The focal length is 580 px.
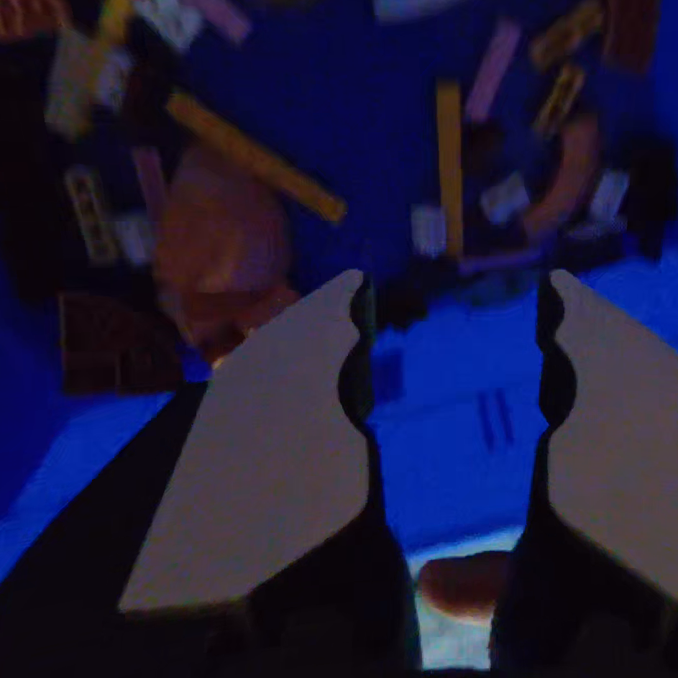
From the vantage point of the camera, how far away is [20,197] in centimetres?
21.5

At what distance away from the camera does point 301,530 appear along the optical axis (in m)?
0.07

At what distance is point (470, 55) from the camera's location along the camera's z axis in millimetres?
179

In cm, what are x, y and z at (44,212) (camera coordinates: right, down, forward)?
(-9.3, -4.3, 21.9)

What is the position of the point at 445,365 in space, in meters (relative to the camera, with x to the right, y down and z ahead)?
(0.042, 0.009, 0.212)

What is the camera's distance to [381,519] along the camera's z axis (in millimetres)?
77

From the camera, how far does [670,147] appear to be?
17.6 cm

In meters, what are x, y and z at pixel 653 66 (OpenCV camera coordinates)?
(0.104, -0.091, 0.170)

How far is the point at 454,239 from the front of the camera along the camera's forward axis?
8.25 inches

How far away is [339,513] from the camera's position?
73mm

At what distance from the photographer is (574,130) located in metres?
0.18

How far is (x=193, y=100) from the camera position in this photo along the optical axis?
7.72 inches
